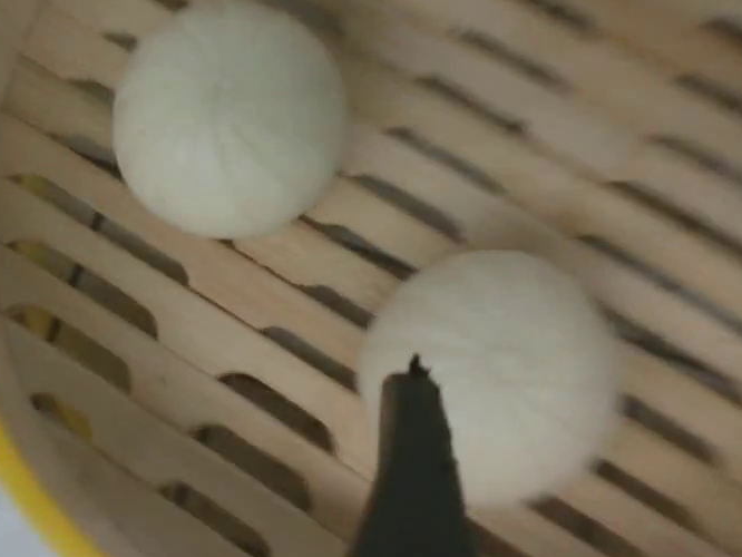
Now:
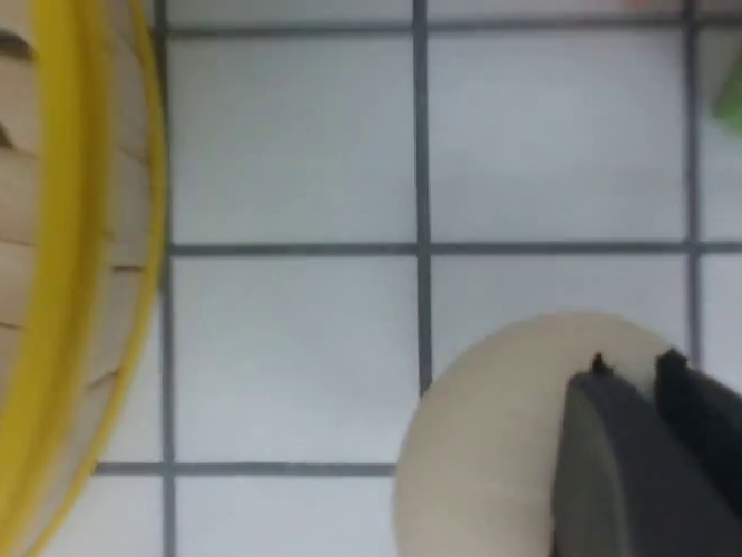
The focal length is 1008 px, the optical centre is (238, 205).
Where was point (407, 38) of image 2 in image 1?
out of view
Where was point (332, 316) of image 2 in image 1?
out of view
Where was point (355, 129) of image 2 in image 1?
out of view
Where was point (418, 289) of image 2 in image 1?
out of view
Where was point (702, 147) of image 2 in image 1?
out of view
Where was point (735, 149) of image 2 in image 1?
out of view
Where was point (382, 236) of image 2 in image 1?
out of view
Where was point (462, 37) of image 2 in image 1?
out of view
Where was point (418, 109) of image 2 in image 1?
out of view
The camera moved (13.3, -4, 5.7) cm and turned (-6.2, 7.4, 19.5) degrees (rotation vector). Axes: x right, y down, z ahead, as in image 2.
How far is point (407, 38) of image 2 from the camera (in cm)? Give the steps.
Match in image 1: out of view, so can't triangulate
Depth by eye: about 18.1 cm
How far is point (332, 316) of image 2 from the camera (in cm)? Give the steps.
Match in image 1: out of view, so can't triangulate
Depth by eye: about 18.3 cm
